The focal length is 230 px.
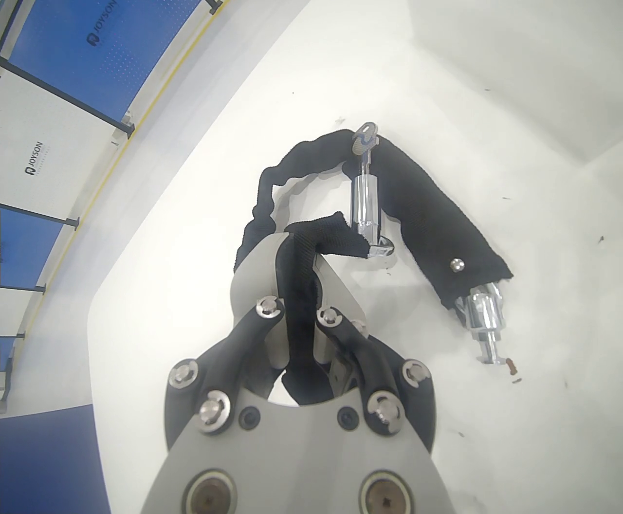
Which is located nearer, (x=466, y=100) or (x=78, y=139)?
(x=466, y=100)

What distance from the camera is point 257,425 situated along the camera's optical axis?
0.188ft

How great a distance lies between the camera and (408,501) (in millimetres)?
44

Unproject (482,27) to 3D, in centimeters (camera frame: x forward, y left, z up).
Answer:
(11.3, -9.9, 12.6)

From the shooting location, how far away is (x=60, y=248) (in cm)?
299.9

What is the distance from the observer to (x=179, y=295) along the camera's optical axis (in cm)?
27.3

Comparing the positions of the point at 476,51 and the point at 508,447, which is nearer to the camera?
the point at 508,447

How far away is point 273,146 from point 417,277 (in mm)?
188

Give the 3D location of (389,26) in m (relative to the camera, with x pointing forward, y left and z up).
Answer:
(0.193, -0.078, 0.206)

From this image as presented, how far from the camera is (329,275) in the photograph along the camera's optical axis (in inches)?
4.14

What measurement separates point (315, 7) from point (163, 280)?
37.9 centimetres

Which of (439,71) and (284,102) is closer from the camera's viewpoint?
(439,71)

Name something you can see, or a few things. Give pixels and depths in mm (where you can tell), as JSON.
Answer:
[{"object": "black-sleeved chain", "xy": [418, 204]}, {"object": "chrome lock cylinder", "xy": [367, 204], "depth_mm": 134}]

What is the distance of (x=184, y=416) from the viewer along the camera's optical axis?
0.060m

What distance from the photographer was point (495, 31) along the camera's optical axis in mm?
107

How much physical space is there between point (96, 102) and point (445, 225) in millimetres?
3267

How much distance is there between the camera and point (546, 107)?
0.359ft

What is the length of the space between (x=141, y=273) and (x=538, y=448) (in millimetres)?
425
